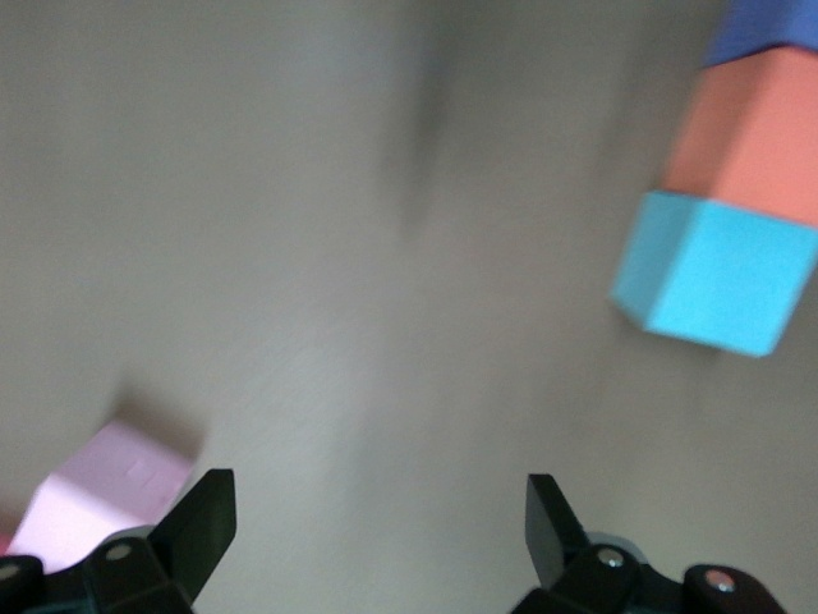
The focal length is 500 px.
**Using only one horizontal arrow key, which one, left or right, walks a crosshair from the pale lilac-pink block @ 123,480 onto the orange cube @ 745,152?
A: left
B: right**
B

**If I poke the pale lilac-pink block @ 123,480 on its left side, will it slide toward the centre of the photo?
A: yes
B: no**
A

**Assuming the pale lilac-pink block @ 123,480 and the orange cube @ 745,152 were identical in real size, which would cover fewer pixels, the orange cube @ 745,152 or the pale lilac-pink block @ 123,480?
A: the pale lilac-pink block
B: the orange cube**
A

**Suppose a grasp at the current spot misses the orange cube @ 745,152. Seen from the camera, which side of the orange cube @ 745,152 did the empty grasp land on, right or left?
A: right
B: left**
B

